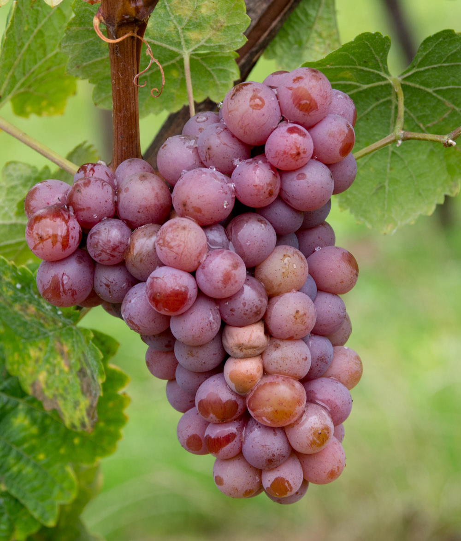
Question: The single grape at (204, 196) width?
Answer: Around 1.7 centimetres, I'd say.

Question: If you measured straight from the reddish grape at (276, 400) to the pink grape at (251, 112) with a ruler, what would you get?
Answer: The distance is about 7.7 centimetres.

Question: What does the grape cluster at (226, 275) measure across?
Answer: Somewhere near 8.3 centimetres.

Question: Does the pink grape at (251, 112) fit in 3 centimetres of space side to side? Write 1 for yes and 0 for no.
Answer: 1

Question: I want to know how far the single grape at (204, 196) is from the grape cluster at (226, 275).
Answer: Looks like 2.2 centimetres.

